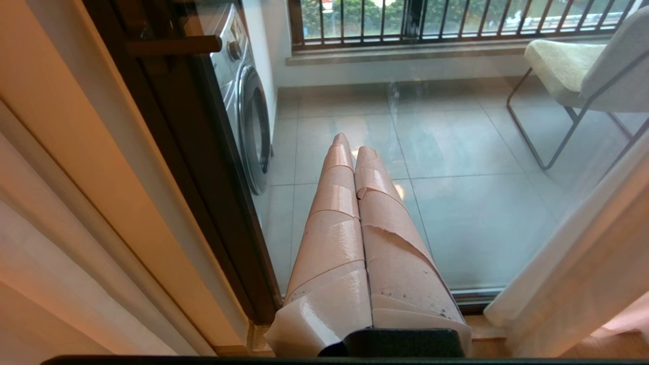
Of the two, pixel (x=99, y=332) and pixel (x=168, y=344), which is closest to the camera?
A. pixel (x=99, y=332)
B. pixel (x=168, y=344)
A
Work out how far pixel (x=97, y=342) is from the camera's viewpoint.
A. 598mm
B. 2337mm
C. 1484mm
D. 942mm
A
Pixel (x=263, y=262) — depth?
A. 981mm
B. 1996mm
A
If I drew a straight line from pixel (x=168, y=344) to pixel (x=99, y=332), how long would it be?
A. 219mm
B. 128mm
A
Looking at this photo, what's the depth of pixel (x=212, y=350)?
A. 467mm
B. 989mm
B
